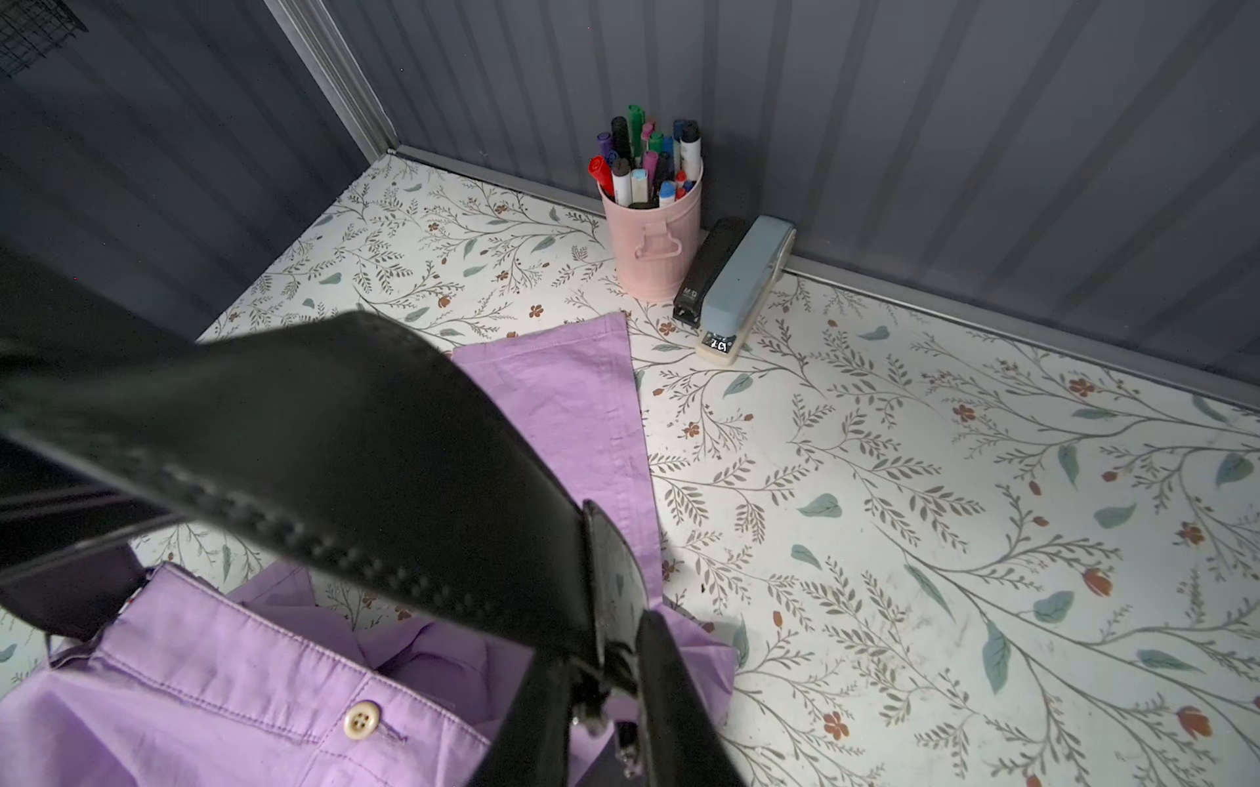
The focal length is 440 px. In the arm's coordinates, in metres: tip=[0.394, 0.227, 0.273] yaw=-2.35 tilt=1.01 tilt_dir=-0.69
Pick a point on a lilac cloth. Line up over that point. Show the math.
Lilac cloth: pixel (216, 686)
Going straight down, the gripper lands at: (613, 637)
Gap right in the image ≈ -0.200 m
Gap up in the image ≈ -0.014 m
Image right, in the arm's axes = (cos(yaw), sin(yaw)) = (cos(-2.35), sin(-2.35)) = (-0.703, -0.711)
Image up, in the arm's axes = (-sin(yaw), cos(yaw)) = (0.711, -0.703)
Move = gap right · image right + gap up · image up = -0.200 · (-0.703, -0.711) + (-0.014) · (0.711, -0.703) = (0.131, 0.152) m
Target = tip + move = (0.394, 0.227) + (0.131, 0.152) = (0.525, 0.379) m
Length of the move = √(0.131² + 0.152²) = 0.201 m
Lined up already (within 0.02 m)? 0.201 ≥ 0.02, so no
